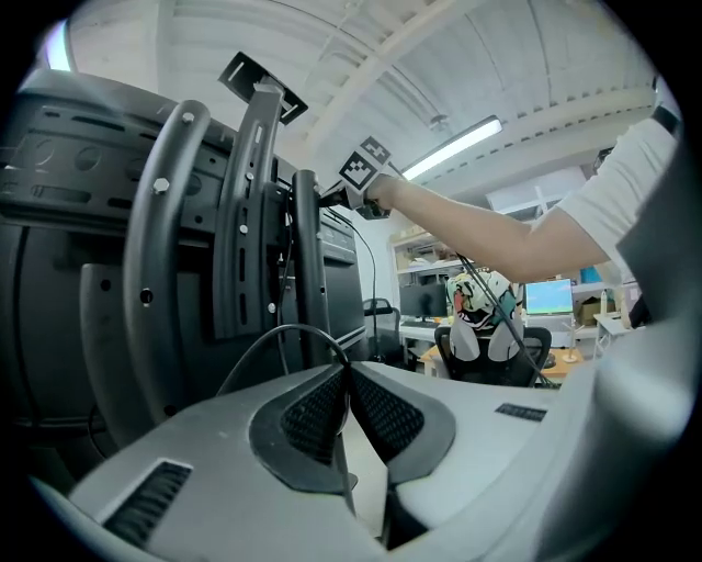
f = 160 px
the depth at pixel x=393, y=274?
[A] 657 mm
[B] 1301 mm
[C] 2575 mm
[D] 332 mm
[C] 2575 mm
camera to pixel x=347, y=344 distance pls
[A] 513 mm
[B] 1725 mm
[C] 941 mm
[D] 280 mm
[A] 513 mm
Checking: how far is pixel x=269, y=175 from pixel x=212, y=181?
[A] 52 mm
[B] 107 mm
[B] 107 mm
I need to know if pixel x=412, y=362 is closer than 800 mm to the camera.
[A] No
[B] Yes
[A] No
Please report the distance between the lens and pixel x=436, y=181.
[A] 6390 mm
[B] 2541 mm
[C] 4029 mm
[B] 2541 mm
